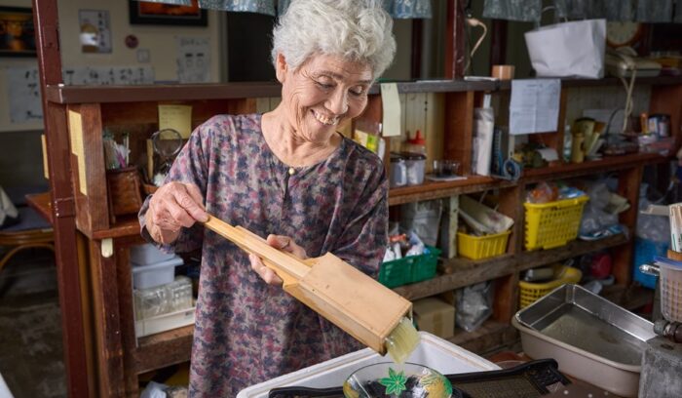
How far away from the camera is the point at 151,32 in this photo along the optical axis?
518 centimetres

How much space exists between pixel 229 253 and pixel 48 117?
1021mm

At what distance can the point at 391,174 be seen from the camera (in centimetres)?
289

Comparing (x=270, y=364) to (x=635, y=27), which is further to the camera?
(x=635, y=27)

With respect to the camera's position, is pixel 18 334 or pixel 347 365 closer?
pixel 347 365

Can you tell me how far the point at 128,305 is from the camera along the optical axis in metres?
2.27

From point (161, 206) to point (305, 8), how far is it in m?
0.55

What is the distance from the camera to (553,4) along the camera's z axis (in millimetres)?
3289

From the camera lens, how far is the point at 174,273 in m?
2.58

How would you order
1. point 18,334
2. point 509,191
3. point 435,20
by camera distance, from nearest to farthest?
point 509,191
point 18,334
point 435,20

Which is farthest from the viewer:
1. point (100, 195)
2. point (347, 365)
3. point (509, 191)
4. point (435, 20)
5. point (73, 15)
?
point (435, 20)

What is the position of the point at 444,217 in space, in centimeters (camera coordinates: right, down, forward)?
(54, 9, 322)

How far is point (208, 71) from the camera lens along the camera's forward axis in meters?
5.45

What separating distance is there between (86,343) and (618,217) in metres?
3.21

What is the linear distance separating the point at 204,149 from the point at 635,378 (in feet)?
4.14

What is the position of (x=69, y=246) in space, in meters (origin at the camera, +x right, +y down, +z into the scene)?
(-1.00, 0.17, 2.26)

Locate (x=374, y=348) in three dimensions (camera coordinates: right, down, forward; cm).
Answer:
(6, 27, 110)

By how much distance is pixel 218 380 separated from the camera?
163 centimetres

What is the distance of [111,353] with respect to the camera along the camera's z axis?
2.24 m

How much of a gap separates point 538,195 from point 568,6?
1032 mm

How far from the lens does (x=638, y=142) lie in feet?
13.0

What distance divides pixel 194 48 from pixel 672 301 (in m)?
4.71

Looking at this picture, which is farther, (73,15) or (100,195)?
(73,15)
